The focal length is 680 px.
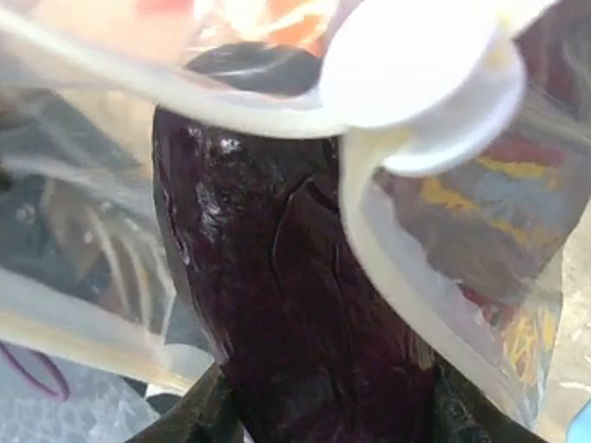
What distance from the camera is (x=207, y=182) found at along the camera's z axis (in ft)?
0.332

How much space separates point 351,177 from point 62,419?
499mm

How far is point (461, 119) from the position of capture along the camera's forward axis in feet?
0.263

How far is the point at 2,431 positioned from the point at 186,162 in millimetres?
571

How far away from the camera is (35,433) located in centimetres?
55.1

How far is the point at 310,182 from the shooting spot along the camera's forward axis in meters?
0.101

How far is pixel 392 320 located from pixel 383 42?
4.9cm

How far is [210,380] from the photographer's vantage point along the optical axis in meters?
0.125

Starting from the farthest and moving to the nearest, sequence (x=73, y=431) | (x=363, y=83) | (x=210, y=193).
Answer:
(x=73, y=431) > (x=210, y=193) > (x=363, y=83)

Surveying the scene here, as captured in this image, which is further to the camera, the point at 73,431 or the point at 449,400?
the point at 73,431

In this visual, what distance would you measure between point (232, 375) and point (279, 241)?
2.8 centimetres

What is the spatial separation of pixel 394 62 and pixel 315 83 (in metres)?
0.010

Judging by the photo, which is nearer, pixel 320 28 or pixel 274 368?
pixel 320 28

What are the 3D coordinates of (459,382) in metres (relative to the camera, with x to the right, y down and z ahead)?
(0.030, 0.030, 0.121)

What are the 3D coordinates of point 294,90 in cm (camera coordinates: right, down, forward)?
(0.0, -1.6, 8.4)

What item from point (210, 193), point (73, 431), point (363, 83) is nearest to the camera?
point (363, 83)

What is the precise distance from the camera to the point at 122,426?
477mm

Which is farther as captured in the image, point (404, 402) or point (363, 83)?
point (404, 402)

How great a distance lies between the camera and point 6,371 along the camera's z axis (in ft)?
1.815

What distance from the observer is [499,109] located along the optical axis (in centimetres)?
8.0

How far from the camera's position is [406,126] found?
0.082 m

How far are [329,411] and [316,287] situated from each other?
0.024m

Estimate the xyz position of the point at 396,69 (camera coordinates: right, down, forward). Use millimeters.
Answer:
(12, -17, 79)
